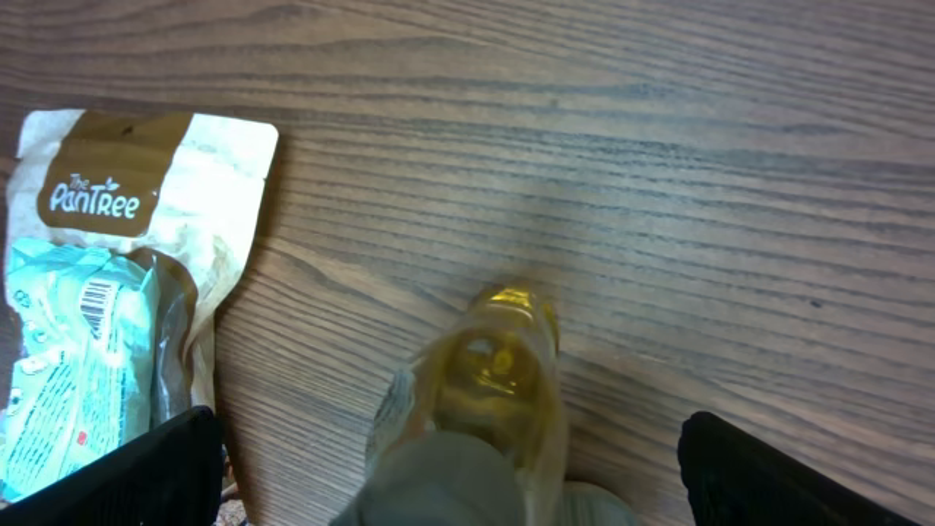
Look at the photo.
Q: If I nudge the barcode horizontally to decrease its separation from the gripper, does it move left or right?
A: Right
Q: Suppose a hand presses on the camera-view right side of the snack pouch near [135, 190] and shoves it sideways; will the snack pouch go away from the gripper or toward the gripper?
A: Away from the gripper
Q: After a quarter turn to the right, which edge would the snack pouch be closer to, the top or bottom?
A: Top
